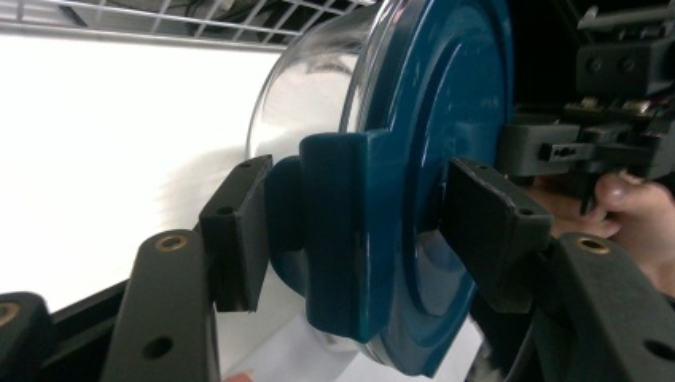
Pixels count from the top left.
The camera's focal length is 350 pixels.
Are the camera and the surface at x=365, y=204 separated by more than 4 cm?
A) No
B) Yes
Answer:
B
Tell me the distance from the viewpoint to the surface at x=639, y=330.
A) 2.4 cm
B) 5.1 cm
Answer:
B
depth of the surface at x=411, y=34
A) 17.6 cm
B) 8.9 cm
Answer:
B
Estimate how far from the lens the surface at x=347, y=172 is.
A) 29.2 cm
B) 15.6 cm
C) 8.3 cm
Answer:
C
Is the surface at x=550, y=330 nearer than 9 cm to the camera or not?
A) Yes
B) No
Answer:
A
